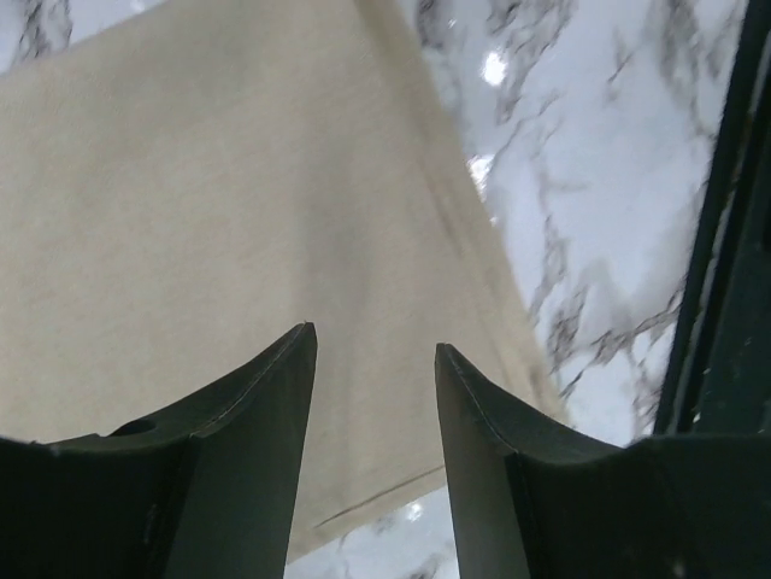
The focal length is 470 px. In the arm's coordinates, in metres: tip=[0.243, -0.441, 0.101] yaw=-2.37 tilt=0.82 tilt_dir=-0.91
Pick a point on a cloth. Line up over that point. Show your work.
Cloth: at (229, 171)
Going straight down, the gripper lands at: (357, 325)
Gap right in the picture ≈ -0.058 m
Gap up in the picture ≈ 0.071 m
Picture right, in the arm's axes = (cos(yaw), sin(yaw)) = (cos(-2.37), sin(-2.37)) = (-0.717, -0.697)
Picture up, in the arm's axes = (-sin(yaw), cos(yaw)) = (0.697, -0.717)
Move = gap right × picture right + gap up × picture up = -0.058 × (-0.717, -0.697) + 0.071 × (0.697, -0.717) = (0.091, -0.010) m
Target = tip + move = (0.243, -0.441) + (0.091, -0.010) = (0.334, -0.451) m
Length of the move = √(0.091² + (-0.010)²) = 0.092 m
Lined up before moving (within 0.02 m)? 0.092 ≥ 0.02, so no
